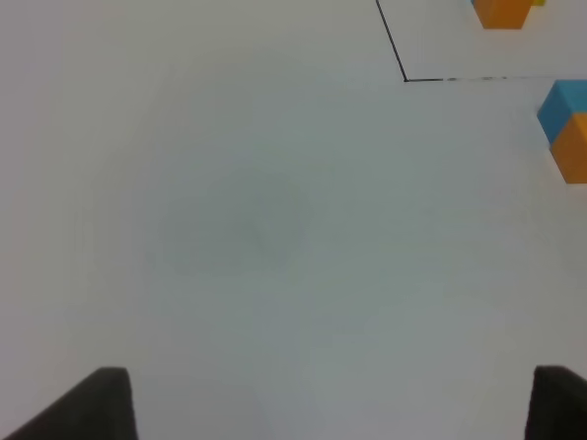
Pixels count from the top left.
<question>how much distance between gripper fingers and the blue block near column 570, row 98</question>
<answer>About 422 millimetres.</answer>
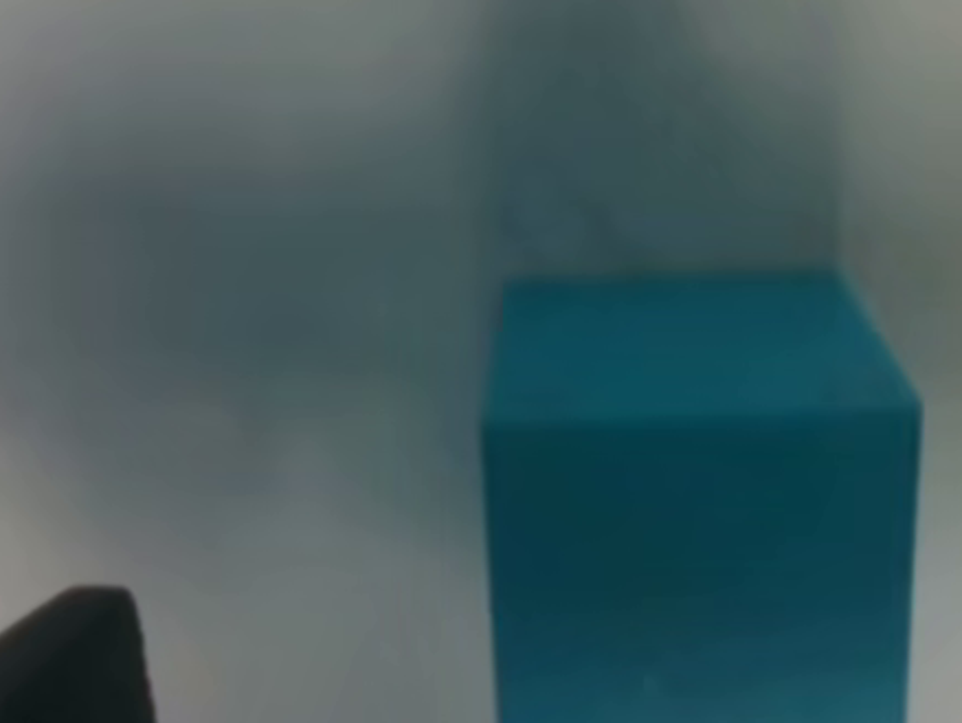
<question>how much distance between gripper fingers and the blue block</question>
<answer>About 18 millimetres.</answer>
